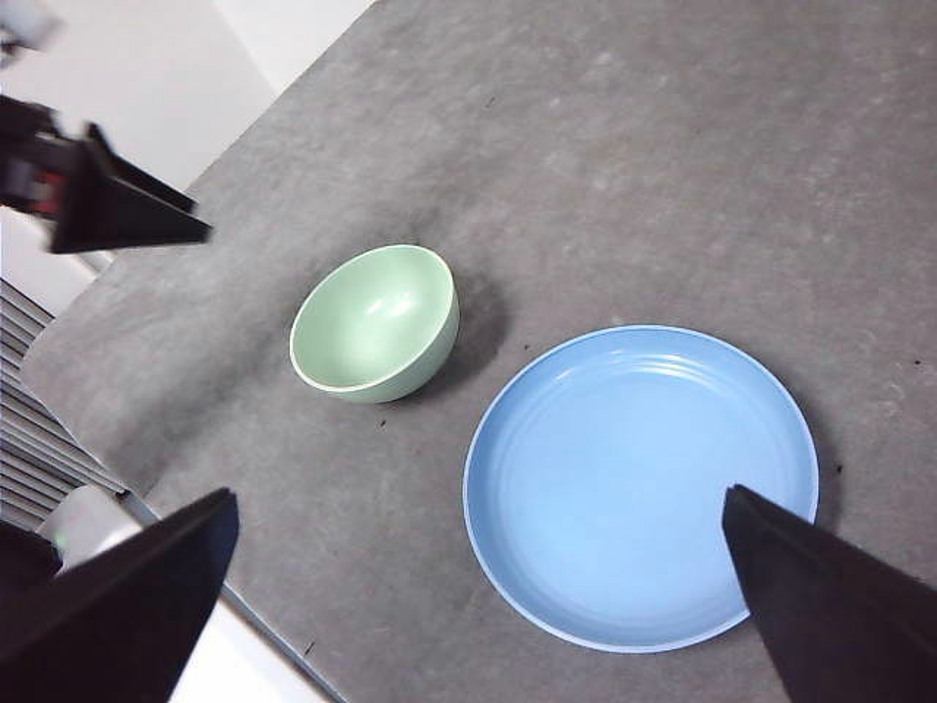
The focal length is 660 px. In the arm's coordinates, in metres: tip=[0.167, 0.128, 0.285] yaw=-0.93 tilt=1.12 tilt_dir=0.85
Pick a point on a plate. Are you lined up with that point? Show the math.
Plate: at (641, 484)
Spot straight below the gripper: below the image
Offset right in the image: about -0.004 m
Offset up in the image: about 0.137 m
Image right, in the arm's axes = (cos(yaw), sin(yaw)) = (cos(-0.93), sin(-0.93)) = (0.598, -0.802)
Image up, in the arm's axes = (-sin(yaw), cos(yaw)) = (0.802, 0.598)
Move = offset right * image right + offset up * image up = -0.004 * (0.598, -0.802) + 0.137 * (0.802, 0.598) = (0.107, 0.085) m
Goal = tip + move = (0.167, 0.128) + (0.107, 0.085) = (0.274, 0.213) m
Length of the move = sqrt(0.107^2 + 0.085^2) = 0.137 m
Lined up (within 0.02 m)? 0.137 >= 0.02, so no
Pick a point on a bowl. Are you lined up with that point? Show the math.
Bowl: at (374, 322)
Spot straight below the gripper: below the image
Offset right in the image: about -0.197 m
Offset up in the image: about 0.320 m
Image right, in the arm's axes = (cos(yaw), sin(yaw)) = (cos(-0.93), sin(-0.93)) = (0.598, -0.802)
Image up, in the arm's axes = (-sin(yaw), cos(yaw)) = (0.802, 0.598)
Move = offset right * image right + offset up * image up = -0.197 * (0.598, -0.802) + 0.320 * (0.802, 0.598) = (0.139, 0.349) m
Goal = tip + move = (0.167, 0.128) + (0.139, 0.349) = (0.306, 0.477) m
Length of the move = sqrt(0.139^2 + 0.349^2) = 0.376 m
Lined up (within 0.02 m)? 0.376 >= 0.02, so no
